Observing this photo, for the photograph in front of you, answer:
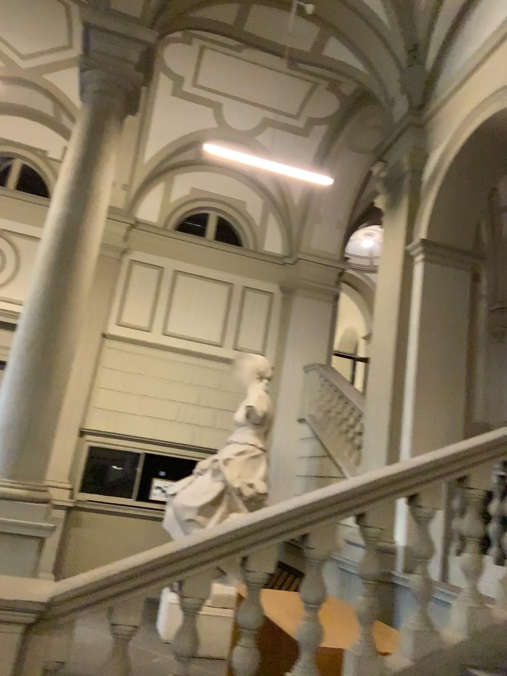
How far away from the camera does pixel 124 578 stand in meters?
2.30

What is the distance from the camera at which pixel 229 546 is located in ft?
8.05

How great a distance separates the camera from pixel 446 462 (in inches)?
110

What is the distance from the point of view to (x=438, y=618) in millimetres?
2676

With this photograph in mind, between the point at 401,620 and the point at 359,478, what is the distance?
710mm

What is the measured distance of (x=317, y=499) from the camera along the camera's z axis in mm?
2594

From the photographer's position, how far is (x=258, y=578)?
8.30 feet

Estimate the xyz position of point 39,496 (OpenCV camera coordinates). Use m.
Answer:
(-1.71, 1.27, 4.48)

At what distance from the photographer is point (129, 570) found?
7.58 feet

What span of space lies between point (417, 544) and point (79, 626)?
1.58m

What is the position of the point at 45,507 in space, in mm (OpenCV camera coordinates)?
(-1665, 1356, 4480)

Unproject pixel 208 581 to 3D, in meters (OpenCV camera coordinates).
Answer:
(-0.20, 1.06, 2.44)

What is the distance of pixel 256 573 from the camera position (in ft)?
8.24

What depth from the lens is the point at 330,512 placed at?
268 centimetres
